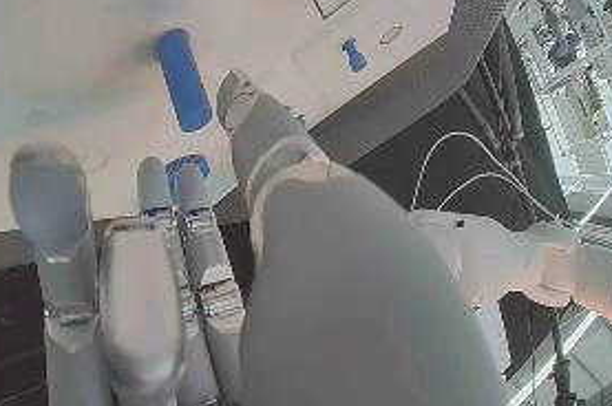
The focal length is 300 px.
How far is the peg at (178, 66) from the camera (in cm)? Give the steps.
Physical size ≈ 4.5 cm
Edge pixels: (167, 31), (198, 128)
Size in pixels = sqrt((198 - 167)^2 + (128 - 31)^2) = 102 px
Distance from the camera = focal length * physical size / size in pixels = 300 * 4.5 / 102 = 13.2 cm
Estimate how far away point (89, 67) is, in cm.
11.8
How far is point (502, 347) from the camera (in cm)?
106.9
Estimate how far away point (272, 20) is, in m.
0.165
